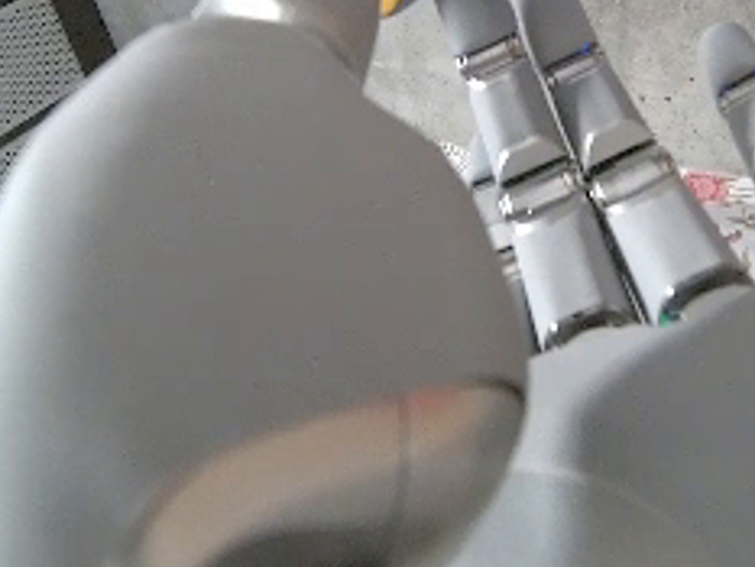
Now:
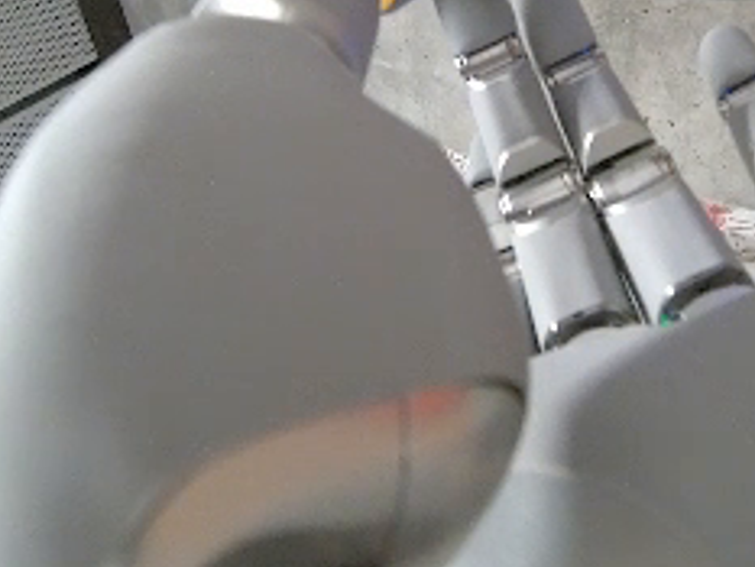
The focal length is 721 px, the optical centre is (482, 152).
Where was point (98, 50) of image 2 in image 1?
[86, 70]
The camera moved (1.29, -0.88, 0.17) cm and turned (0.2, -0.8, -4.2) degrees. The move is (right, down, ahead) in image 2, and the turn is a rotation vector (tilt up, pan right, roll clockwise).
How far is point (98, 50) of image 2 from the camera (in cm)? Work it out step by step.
Match in image 1: (86, 70)
Lens distortion: small, but non-square pixels can throw off triangulation
Estimated depth ≈ 143.6 cm
